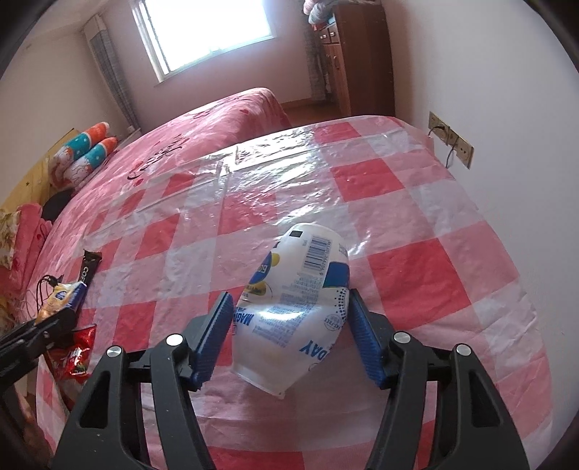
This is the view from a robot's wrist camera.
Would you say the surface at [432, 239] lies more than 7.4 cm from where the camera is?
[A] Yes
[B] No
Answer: A
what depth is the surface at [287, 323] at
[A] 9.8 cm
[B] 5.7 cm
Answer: A
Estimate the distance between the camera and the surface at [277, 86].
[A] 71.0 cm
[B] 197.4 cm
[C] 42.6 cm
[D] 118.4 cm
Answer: B
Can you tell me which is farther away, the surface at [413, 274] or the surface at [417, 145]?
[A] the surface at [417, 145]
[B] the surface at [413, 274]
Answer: A
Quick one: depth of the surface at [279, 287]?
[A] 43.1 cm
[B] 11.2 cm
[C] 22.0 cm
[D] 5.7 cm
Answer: B
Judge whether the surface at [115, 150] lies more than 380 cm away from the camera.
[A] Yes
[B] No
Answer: B
